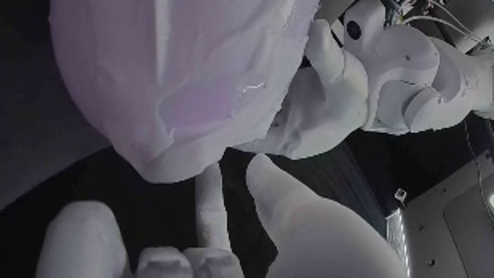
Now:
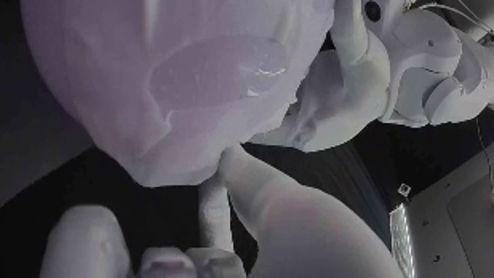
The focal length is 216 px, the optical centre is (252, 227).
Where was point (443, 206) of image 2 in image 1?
[439, 211]
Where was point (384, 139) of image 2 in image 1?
[382, 147]
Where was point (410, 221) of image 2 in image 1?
[406, 226]
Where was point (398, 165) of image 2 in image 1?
[395, 170]
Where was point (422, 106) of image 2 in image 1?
[402, 115]
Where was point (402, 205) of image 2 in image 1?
[398, 210]
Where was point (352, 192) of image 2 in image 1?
[348, 197]
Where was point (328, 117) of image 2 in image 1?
[312, 128]
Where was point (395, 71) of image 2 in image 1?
[374, 84]
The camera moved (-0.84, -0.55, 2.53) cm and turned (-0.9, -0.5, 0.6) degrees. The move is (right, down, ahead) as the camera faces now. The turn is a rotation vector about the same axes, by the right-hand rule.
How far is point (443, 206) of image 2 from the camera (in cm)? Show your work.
Match in image 1: (439, 211)
Lens distortion: too large to triangulate
Depth ≈ 171.3 cm
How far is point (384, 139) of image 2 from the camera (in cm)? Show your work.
Match in image 1: (382, 147)
Lens distortion: too large to triangulate
Depth ≈ 216.7 cm
